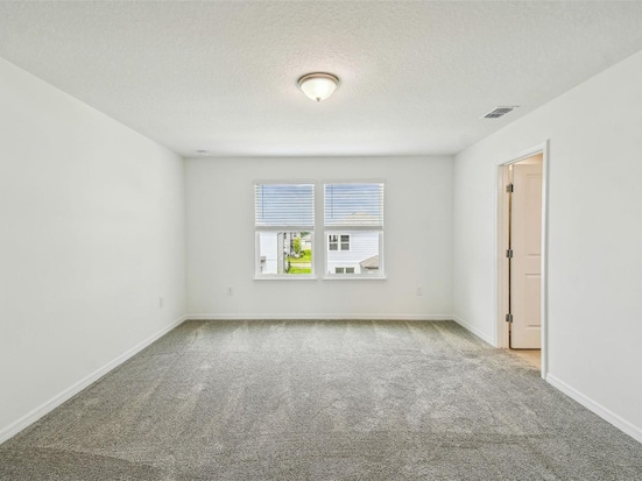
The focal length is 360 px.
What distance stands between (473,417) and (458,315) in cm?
279

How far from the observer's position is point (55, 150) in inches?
107

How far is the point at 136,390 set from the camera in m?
2.97

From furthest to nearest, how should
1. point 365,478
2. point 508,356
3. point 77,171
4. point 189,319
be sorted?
point 189,319 → point 508,356 → point 77,171 → point 365,478

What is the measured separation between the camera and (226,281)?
5365mm

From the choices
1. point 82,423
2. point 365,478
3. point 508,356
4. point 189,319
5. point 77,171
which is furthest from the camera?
point 189,319

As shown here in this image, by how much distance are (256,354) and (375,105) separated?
2.80 m

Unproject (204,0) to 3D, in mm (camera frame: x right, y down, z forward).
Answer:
(-568, -1169, 1720)

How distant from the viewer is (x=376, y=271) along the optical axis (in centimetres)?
543

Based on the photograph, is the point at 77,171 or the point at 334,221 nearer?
the point at 77,171

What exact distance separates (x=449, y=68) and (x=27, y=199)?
10.1 feet

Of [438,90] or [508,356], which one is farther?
[508,356]

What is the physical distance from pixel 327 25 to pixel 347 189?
3.52 m

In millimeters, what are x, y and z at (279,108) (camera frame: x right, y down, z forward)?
(-382, -1192, 3212)

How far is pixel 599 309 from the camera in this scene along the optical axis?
2.60 m

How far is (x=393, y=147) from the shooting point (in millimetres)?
4734

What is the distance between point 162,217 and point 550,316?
14.5ft

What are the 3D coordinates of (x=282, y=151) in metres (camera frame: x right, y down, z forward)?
(-0.54, -1.23, 4.94)

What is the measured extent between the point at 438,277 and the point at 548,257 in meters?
2.27

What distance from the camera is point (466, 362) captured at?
363 cm

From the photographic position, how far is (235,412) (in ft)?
8.54

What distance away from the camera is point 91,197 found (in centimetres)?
315

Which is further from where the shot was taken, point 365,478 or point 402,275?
point 402,275
